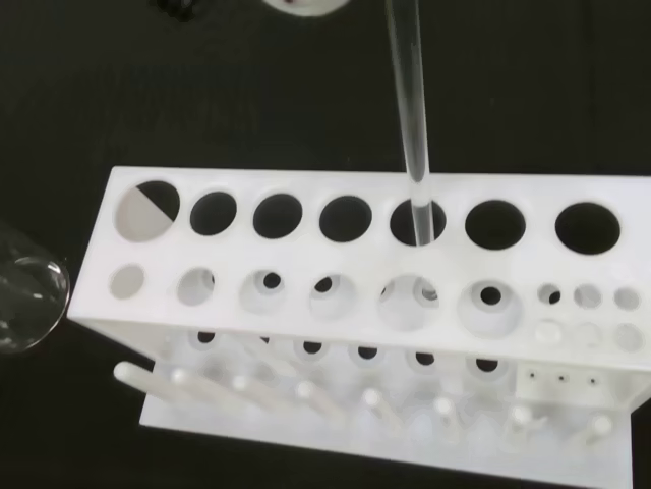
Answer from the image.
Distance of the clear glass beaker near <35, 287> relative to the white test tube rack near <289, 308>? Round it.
About 18 centimeters.
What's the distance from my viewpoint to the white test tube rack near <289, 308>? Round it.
About 23 centimeters.
